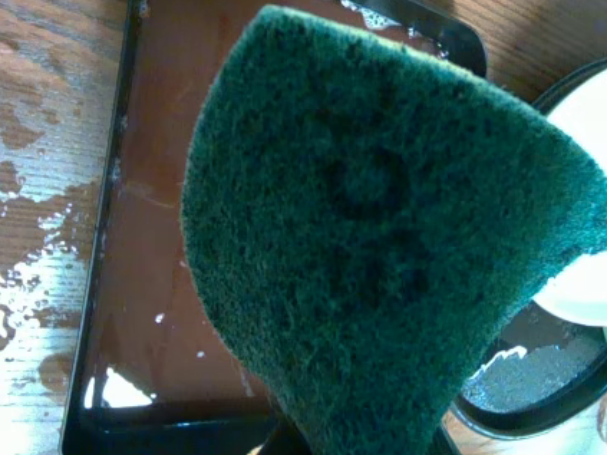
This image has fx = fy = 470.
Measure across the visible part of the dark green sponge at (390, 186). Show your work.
Physical size ≈ 5.5 cm
Edges: (234, 352), (488, 83)
Size in pixels = √((488 - 234)² + (352 - 83)²) = 370 px
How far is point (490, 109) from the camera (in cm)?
6.2
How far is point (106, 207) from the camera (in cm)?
22.9
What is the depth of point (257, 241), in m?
0.069
